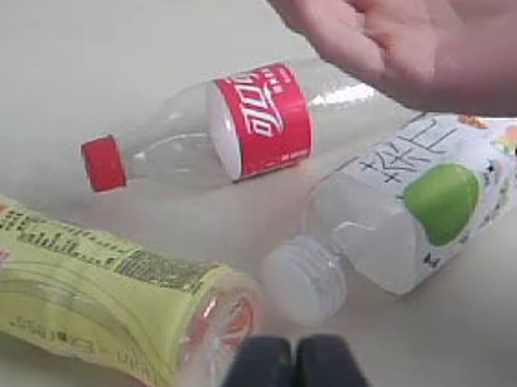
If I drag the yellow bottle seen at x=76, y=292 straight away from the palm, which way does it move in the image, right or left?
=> left
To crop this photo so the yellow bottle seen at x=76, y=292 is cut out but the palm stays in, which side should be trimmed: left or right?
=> left
